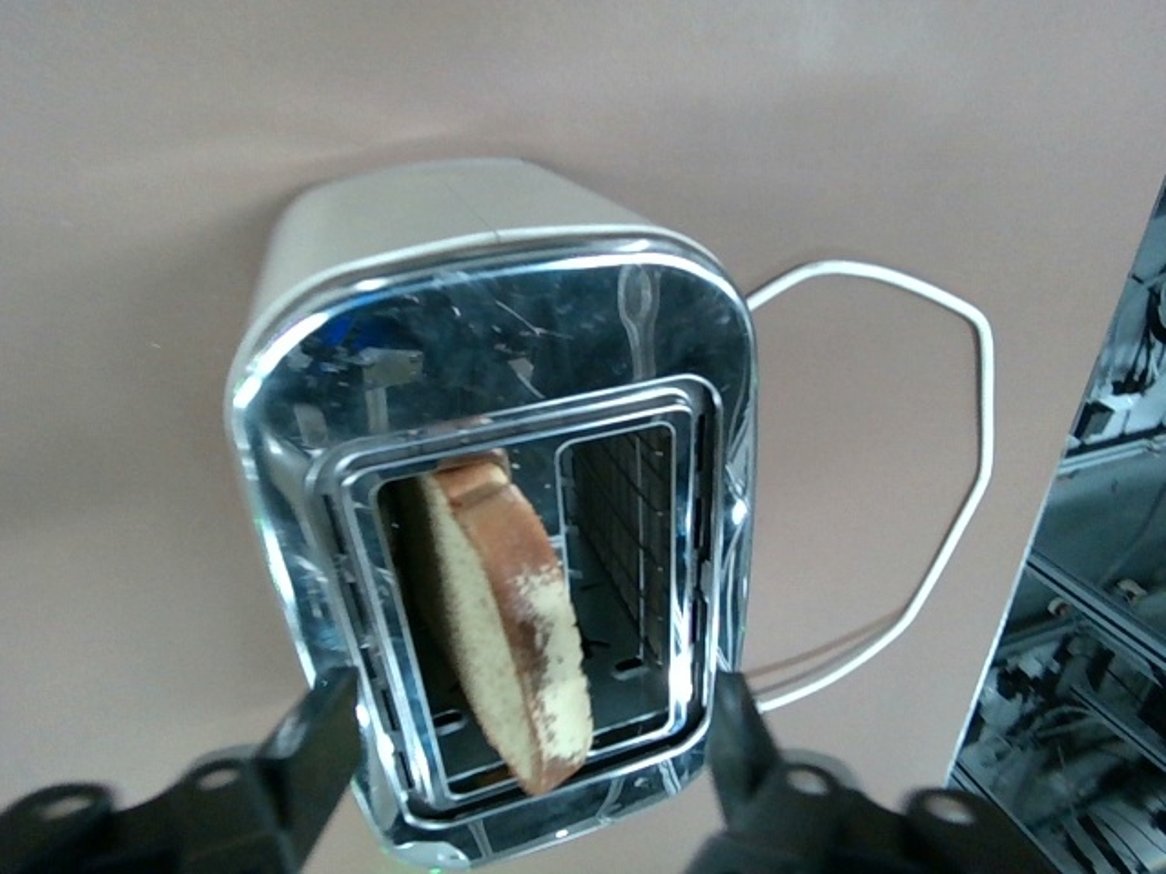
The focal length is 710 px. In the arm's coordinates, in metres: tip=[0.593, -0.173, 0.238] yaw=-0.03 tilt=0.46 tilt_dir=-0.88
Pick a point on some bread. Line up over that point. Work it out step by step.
Bread: at (501, 621)
Going straight down, the gripper lands at: (526, 657)
Gap right in the picture ≈ -0.004 m
Gap up in the picture ≈ 0.008 m
Picture right, in the arm's axes = (cos(yaw), sin(yaw)) = (cos(-0.03), sin(-0.03)) = (1.000, -0.030)
Picture up, in the arm's axes = (-sin(yaw), cos(yaw)) = (0.030, 1.000)
Move = gap right · picture right + gap up · picture up = -0.004 · (1.000, -0.030) + 0.008 · (0.030, 1.000) = (-0.004, 0.008) m
Target = tip + move = (0.593, -0.173) + (-0.004, 0.008) = (0.589, -0.165) m
Length of the move = √((-0.004)² + 0.008²) = 0.009 m
Lined up already (within 0.02 m)? 0.009 < 0.02, so yes
